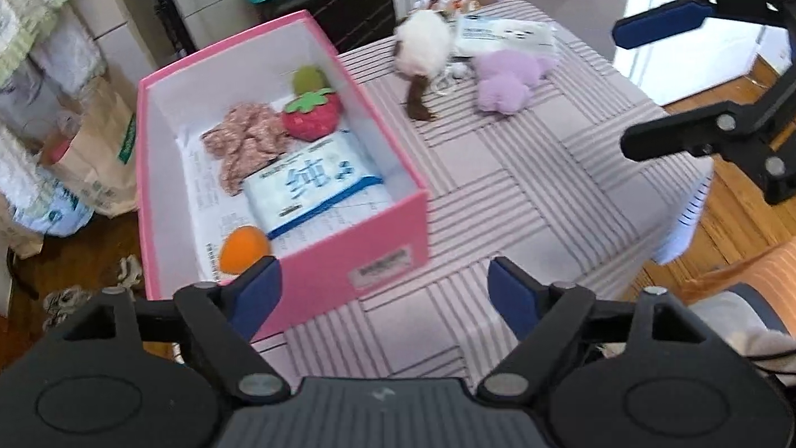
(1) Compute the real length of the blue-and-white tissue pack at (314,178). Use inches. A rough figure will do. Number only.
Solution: 5
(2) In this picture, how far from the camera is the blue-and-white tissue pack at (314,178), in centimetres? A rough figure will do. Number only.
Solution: 41
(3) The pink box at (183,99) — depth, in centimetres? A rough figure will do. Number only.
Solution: 45
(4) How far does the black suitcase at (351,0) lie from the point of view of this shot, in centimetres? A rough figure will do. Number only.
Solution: 102
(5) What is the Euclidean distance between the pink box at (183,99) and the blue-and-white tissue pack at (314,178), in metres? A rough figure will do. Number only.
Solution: 0.19
